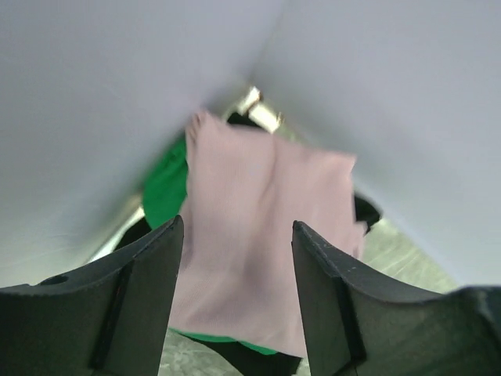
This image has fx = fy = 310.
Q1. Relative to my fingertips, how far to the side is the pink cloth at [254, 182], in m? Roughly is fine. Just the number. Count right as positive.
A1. +0.01

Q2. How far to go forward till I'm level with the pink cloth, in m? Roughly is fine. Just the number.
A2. 0.10

